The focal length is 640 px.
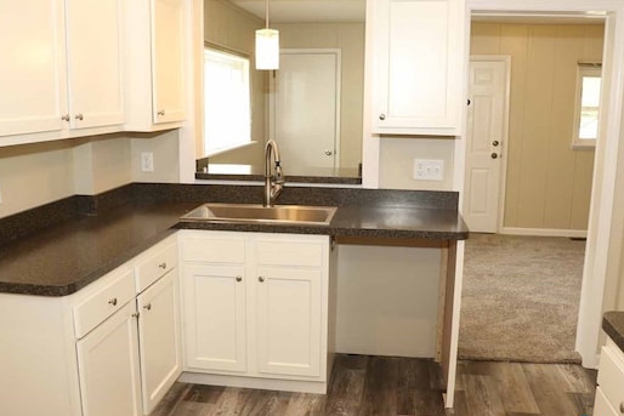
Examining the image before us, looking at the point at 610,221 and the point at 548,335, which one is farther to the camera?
the point at 548,335

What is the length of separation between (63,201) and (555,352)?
2911 mm

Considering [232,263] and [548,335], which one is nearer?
[232,263]

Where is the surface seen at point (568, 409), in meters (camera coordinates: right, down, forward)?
(1.26, 0.99, 3.14)

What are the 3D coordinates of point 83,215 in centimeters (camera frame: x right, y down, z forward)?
(-118, 4, 325)

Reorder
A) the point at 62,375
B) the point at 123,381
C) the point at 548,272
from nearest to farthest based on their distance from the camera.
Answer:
the point at 62,375 → the point at 123,381 → the point at 548,272

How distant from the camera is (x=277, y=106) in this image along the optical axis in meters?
6.46

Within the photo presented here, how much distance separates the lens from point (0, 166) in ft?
8.64

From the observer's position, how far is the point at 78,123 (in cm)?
264

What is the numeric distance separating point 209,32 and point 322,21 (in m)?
1.84

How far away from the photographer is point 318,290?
307cm

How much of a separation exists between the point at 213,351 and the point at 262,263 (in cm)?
55

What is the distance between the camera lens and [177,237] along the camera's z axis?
3117 mm

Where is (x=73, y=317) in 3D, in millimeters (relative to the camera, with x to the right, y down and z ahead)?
(-814, 373, 2152)

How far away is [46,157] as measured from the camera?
299 centimetres

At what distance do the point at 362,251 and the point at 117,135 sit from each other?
1.52m

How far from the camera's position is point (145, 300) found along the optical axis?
107 inches

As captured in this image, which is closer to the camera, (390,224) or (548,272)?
(390,224)

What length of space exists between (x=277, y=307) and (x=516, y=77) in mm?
4723

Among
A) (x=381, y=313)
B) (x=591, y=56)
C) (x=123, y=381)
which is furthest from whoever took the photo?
(x=591, y=56)

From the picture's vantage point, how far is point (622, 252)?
3484 millimetres

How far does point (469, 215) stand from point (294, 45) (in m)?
2.65

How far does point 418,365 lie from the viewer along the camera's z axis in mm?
3585
